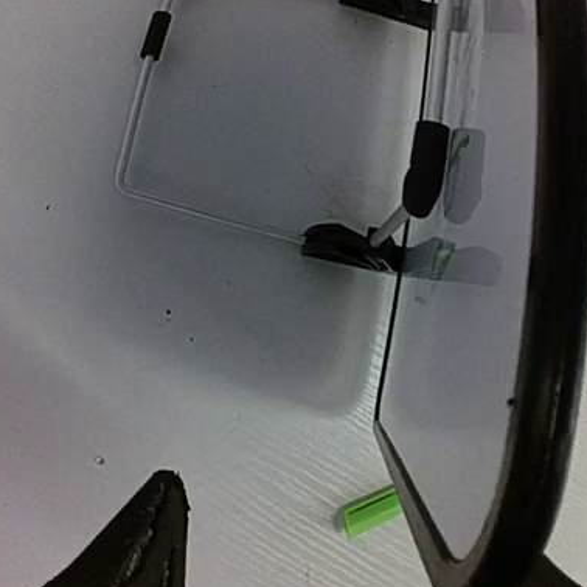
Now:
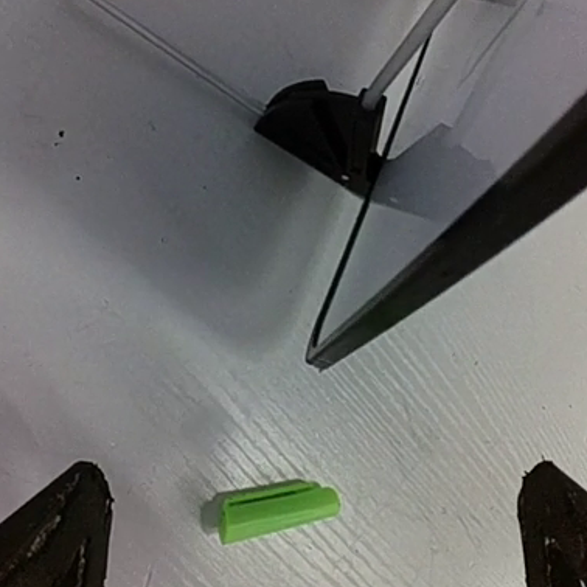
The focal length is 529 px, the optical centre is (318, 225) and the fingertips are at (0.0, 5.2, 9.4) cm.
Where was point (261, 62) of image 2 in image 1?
[291, 192]
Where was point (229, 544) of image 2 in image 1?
[353, 537]
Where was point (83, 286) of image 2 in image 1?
[219, 409]
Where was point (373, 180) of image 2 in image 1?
[399, 268]
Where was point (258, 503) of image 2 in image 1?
[366, 509]
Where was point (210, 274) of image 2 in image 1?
[300, 371]
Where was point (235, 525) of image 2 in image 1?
[355, 525]
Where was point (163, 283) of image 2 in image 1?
[271, 389]
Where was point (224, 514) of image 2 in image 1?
[346, 520]
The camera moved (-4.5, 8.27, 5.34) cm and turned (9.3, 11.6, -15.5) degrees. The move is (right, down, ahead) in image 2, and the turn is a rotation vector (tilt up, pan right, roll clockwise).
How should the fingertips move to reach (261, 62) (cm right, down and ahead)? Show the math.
Same point in image 1: (291, 192)
Lens distortion: small
Without the rotation = (291, 192) rotated by (-9.3, -11.6, 15.5) degrees = (180, 257)
Parallax in y = 257 − 62 = 195 px
Pixels from centre = 257 − 225 = 32 px
Depth = (focal length × move down − pixels from centre × move ahead) ÷ parallax = (529 × 8.27 − 32 × 5.34) ÷ 195 = (4374.83 − 170.88) ÷ 195 = 4203.95 ÷ 195 = 21.6 cm
Right of the camera ≈ -2.4 cm
Down from the camera ≈ -6.8 cm
From the fingertips = (right, down, depth) − fingertips = (-2.4, -6.8, 21.6) − (0.0, 5.2, 9.4) = (-2.4, -12.0, 12.2) cm
Between the fingers? no
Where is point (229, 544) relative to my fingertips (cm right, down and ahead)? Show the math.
Same point in image 1: (353, 537)
Lens distortion: too large to triangulate
Depth by eye ≈ 14.4 cm
Right of the camera ≈ -2.8 cm
Down from the camera ≈ 10.0 cm
From the fingertips = (right, down, depth) − fingertips = (-2.8, 10.0, 14.4) − (0.0, 5.2, 9.4) = (-2.8, 4.8, 5.0) cm
Between the fingers? no
